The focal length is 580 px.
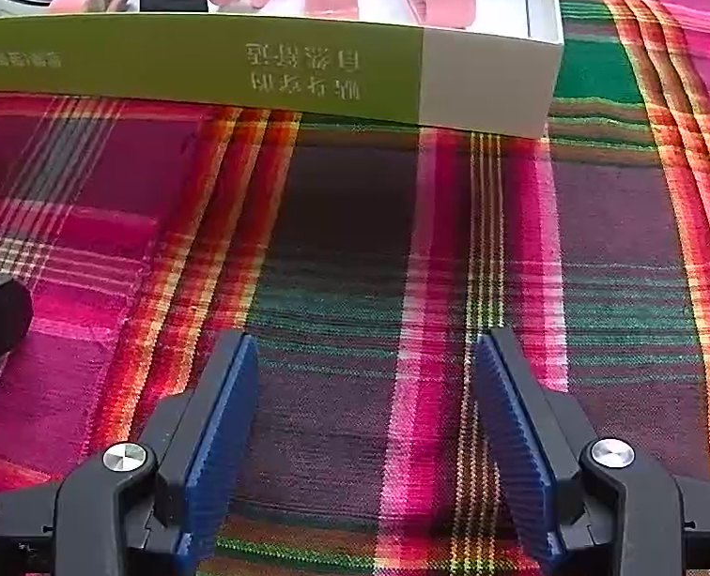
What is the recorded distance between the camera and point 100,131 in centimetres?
17.4

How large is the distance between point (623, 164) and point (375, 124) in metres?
0.08

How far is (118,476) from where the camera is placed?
0.08 m

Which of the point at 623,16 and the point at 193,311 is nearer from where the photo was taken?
the point at 193,311

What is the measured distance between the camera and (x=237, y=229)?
152 mm

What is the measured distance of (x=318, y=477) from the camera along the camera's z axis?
0.388 feet

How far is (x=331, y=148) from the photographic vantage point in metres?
0.17

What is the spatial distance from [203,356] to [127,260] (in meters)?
0.04

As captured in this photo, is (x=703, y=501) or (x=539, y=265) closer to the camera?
(x=703, y=501)

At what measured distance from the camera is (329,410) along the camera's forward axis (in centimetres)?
12.6

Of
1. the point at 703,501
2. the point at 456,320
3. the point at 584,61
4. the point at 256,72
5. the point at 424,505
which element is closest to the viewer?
the point at 703,501

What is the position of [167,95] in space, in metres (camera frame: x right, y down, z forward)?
(-0.062, -0.061, 0.174)

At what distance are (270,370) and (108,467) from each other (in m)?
0.06

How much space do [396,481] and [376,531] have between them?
12 mm

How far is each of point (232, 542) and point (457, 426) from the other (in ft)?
0.18

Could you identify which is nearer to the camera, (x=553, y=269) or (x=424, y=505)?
(x=424, y=505)

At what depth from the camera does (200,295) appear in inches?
5.58

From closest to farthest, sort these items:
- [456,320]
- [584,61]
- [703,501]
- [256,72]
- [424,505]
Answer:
1. [703,501]
2. [424,505]
3. [456,320]
4. [256,72]
5. [584,61]

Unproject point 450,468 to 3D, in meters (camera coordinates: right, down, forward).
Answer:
(0.020, 0.039, 0.118)

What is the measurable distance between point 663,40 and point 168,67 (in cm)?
18.4

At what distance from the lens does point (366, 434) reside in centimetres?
12.3

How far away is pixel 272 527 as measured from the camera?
0.11 m

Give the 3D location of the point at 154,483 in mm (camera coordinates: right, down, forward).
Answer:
(-29, 29, 78)
